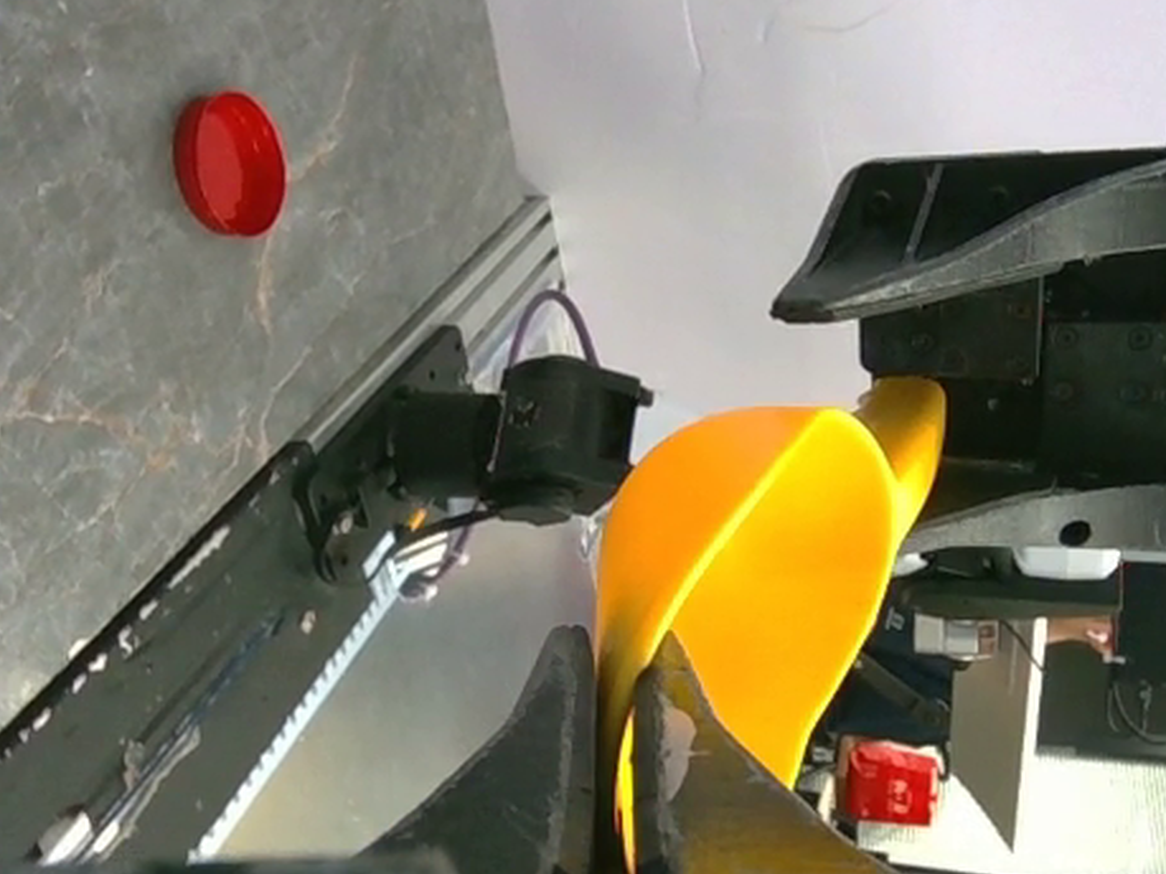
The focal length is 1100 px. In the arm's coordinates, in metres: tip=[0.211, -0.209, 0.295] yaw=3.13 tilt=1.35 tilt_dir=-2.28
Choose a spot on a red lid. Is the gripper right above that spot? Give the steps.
Red lid: pixel (227, 151)
Going straight down, the gripper lands: left of the image
Error right in the image ~ 0.276 m
Error up in the image ~ 0.160 m
Image right, in the arm's axes = (cos(yaw), sin(yaw)) = (cos(3.13), sin(3.13)) = (-1.000, 0.012)
Image up, in the arm's axes = (-sin(yaw), cos(yaw)) = (-0.012, -1.000)
Move = error right * image right + error up * image up = 0.276 * (-1.000, 0.012) + 0.160 * (-0.012, -1.000) = (-0.278, -0.157) m
New position = tip + move = (0.211, -0.209) + (-0.278, -0.157) = (-0.067, -0.366) m
Length of the move = sqrt((-0.278)**2 + (-0.157)**2) = 0.319 m
Lined up (within 0.02 m)? 0.319 >= 0.02, so no
